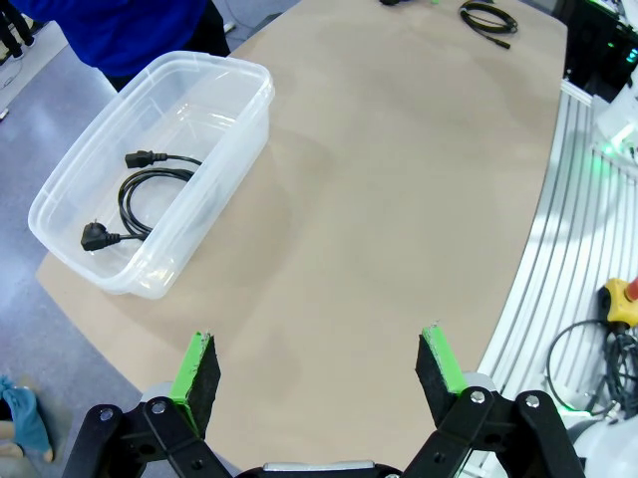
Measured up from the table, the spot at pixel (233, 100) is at 5.1 centimeters.
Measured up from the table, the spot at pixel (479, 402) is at 30.3 centimeters.
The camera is 40.6 centimeters above the table.
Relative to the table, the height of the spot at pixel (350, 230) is 0.0 centimeters.
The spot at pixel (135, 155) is 3.9 centimeters above the table.
